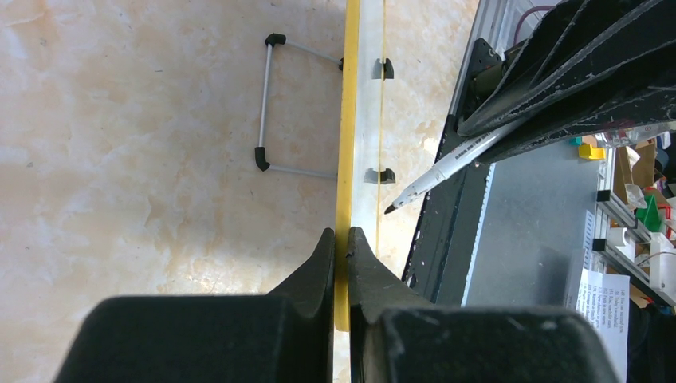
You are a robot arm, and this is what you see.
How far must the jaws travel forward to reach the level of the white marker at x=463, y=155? Along where the gripper points, the separation between its tips and the white marker at x=463, y=155 is 4.3 centimetres.
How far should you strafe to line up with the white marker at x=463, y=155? I need to move sideways to line up with the white marker at x=463, y=155, and the move is 5.9 centimetres right.
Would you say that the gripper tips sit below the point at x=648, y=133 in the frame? Yes.
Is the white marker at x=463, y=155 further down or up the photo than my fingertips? In the photo, the white marker at x=463, y=155 appears further up.
